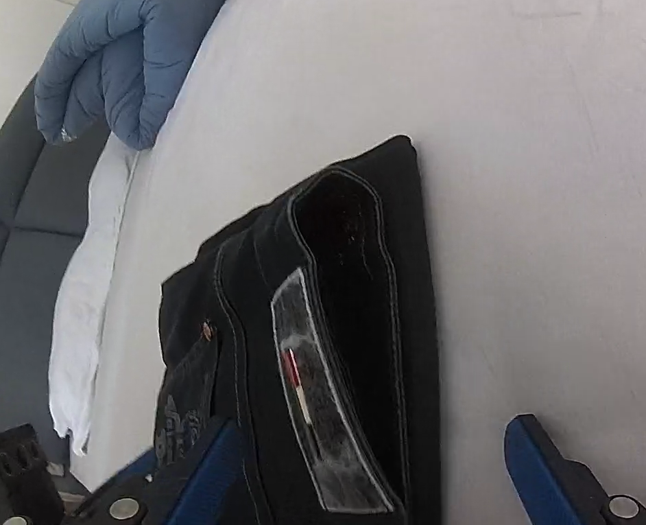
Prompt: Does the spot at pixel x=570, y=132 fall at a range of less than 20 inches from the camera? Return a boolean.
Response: True

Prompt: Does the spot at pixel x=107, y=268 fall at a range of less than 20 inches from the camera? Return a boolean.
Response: False

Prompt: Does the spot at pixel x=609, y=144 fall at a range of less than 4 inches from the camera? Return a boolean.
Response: False

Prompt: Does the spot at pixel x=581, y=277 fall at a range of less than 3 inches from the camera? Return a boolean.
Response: False

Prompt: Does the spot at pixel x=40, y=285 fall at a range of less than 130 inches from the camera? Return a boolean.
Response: True

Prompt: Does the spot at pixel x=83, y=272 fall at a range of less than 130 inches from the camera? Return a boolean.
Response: True

